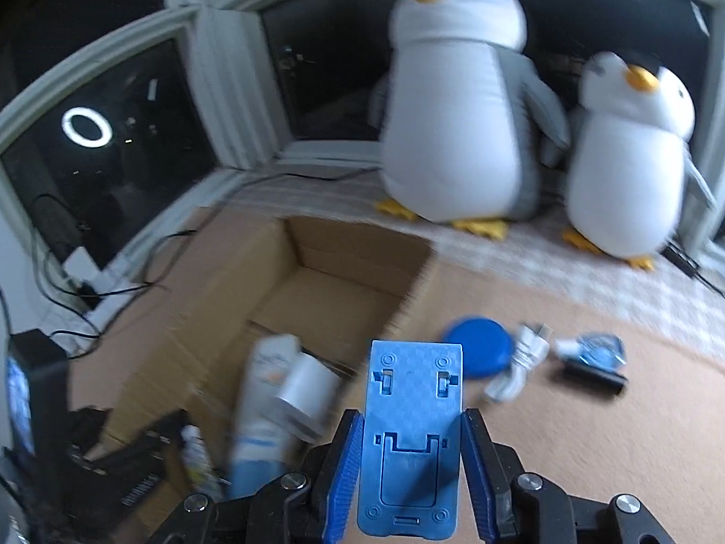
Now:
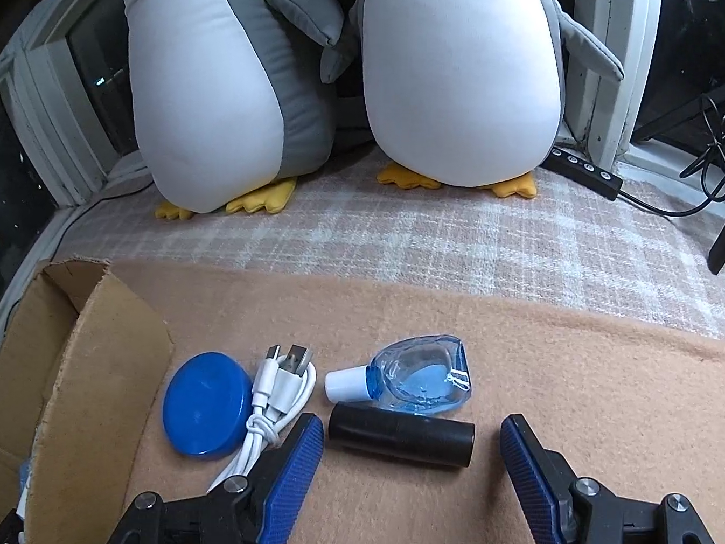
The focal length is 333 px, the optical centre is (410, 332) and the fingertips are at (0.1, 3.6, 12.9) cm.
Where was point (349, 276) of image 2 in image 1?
[552, 293]
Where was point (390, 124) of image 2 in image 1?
[584, 209]
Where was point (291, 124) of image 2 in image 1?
[524, 186]
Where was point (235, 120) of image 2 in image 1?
[490, 171]
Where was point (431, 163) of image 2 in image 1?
[602, 239]
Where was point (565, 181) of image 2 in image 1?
[667, 262]
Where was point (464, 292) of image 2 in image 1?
[614, 316]
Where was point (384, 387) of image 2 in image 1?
[585, 353]
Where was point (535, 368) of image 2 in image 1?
[647, 361]
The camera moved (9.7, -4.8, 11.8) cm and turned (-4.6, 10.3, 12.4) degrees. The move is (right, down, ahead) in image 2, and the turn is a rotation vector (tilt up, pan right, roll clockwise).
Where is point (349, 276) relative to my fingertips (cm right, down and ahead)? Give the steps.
Same point in image 1: (552, 293)
Lens distortion: too large to triangulate
Depth ≈ 17.1 cm
Right of the camera = (x - centre x) · depth / focal length = (349 - 410) · 17.1 / 333 = -3.1 cm
Down from the camera = (y - centre y) · depth / focal length = (276 - 332) · 17.1 / 333 = -2.9 cm
Offset = (right, down, depth) - fingertips = (-3.1, -2.9, 17.1) - (0.1, 3.6, 12.9) = (-3.2, -6.5, 4.2) cm
Between the fingers? no
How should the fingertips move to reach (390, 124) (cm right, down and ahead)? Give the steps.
Same point in image 1: (584, 209)
Lens distortion: too large to triangulate
Depth ≈ 16.4 cm
Right of the camera ≈ -1.2 cm
Down from the camera ≈ -12.0 cm
Offset = (right, down, depth) - fingertips = (-1.2, -12.0, 16.4) - (0.1, 3.6, 12.9) = (-1.3, -15.6, 3.5) cm
Between the fingers? no
